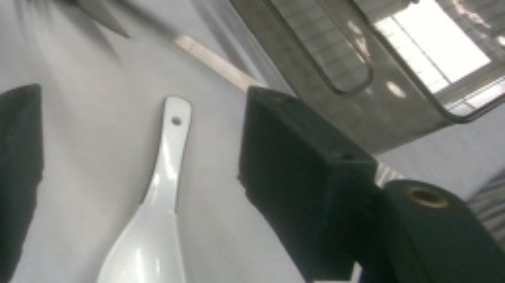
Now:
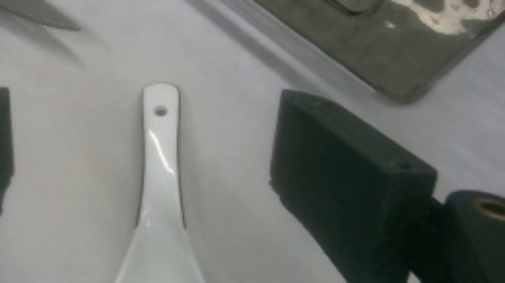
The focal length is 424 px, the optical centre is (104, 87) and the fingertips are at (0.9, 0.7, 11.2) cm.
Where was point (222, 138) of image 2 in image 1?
[214, 153]
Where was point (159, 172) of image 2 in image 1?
[165, 171]
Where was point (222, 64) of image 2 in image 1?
[227, 94]
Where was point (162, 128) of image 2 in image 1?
[174, 136]
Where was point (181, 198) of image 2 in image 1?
[177, 194]
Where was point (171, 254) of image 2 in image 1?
[161, 231]
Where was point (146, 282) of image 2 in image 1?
[139, 246]
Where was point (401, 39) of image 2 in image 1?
[361, 118]
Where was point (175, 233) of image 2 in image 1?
[168, 214]
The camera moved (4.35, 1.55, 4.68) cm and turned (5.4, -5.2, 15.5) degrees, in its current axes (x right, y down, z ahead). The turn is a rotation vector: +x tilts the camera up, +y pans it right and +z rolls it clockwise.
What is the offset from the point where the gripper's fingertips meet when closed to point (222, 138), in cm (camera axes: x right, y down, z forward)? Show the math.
In image 1: (214, 153)
Lens distortion: small
With the camera's turn undone = (214, 153) rotated by (-5.4, 5.2, -15.5) degrees = (278, 158)
Shift in x = 278 - 222 = 56 px
Pixels from centre = 278 - 104 = 174 px
Depth = (focal length * move right - pixels from centre * move ahead) / shift = (424 * 4.35 - 174 * 4.68) / 56 = (1844.4 - 814.32) / 56 = 1030.08 / 56 = 18.4 cm
Right of the camera = (x - centre x) * depth / focal length = (222 - 104) * 18.4 / 424 = 5.1 cm
Down from the camera = (y - centre y) * depth / focal length = (138 - 87) * 18.4 / 424 = 2.2 cm
Offset = (right, down, depth) - fingertips = (5.1, 2.2, 18.4) - (0.9, 0.7, 11.2) = (4.2, 1.5, 7.2) cm
Between the fingers? no
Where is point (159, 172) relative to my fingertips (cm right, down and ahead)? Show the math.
In image 1: (165, 171)
Lens distortion: small
With the camera's turn undone = (165, 171) rotated by (-5.4, 5.2, -15.5) degrees = (233, 189)
Shift in x = 233 - 159 = 74 px
Pixels from centre = 233 - 104 = 129 px
Depth = (focal length * move right - pixels from centre * move ahead) / shift = (424 * 4.35 - 129 * 4.68) / 74 = (1844.4 - 603.72) / 74 = 1240.68 / 74 = 16.8 cm
Right of the camera = (x - centre x) * depth / focal length = (159 - 104) * 16.8 / 424 = 2.2 cm
Down from the camera = (y - centre y) * depth / focal length = (172 - 87) * 16.8 / 424 = 3.4 cm
Offset = (right, down, depth) - fingertips = (2.2, 3.4, 16.8) - (0.9, 0.7, 11.2) = (1.3, 2.7, 5.6) cm
Between the fingers? no
